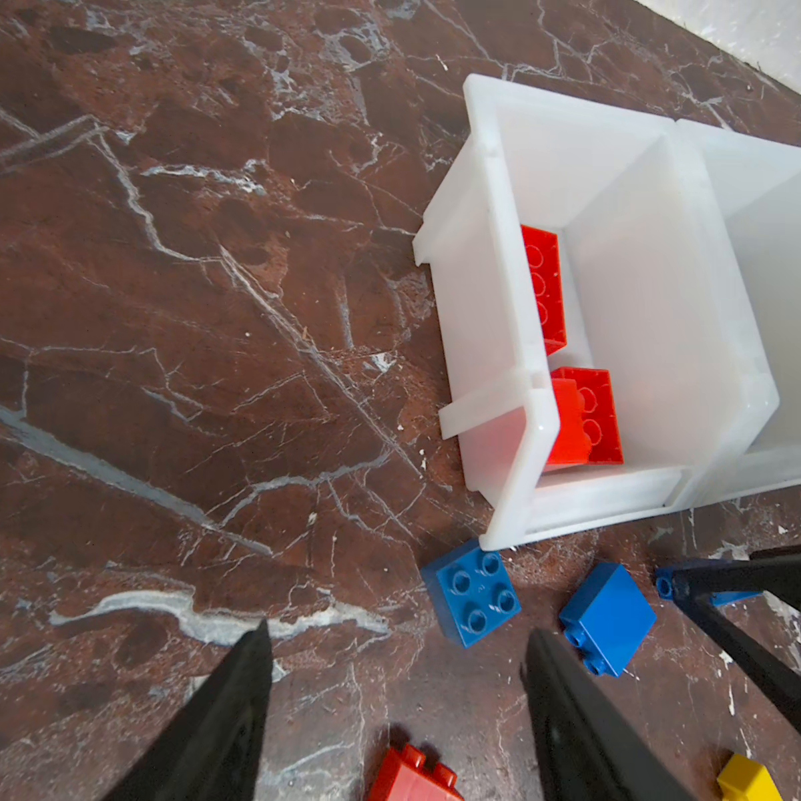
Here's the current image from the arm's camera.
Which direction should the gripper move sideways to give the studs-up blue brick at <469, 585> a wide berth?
left
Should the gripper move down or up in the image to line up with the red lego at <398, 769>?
down
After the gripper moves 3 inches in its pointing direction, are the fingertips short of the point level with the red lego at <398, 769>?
no
